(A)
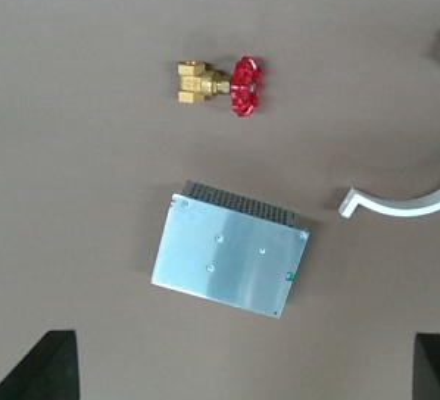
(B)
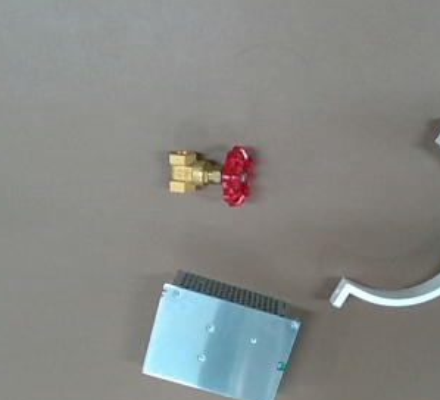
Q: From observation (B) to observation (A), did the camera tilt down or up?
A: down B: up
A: A
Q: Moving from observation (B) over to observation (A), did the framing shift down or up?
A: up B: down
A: B
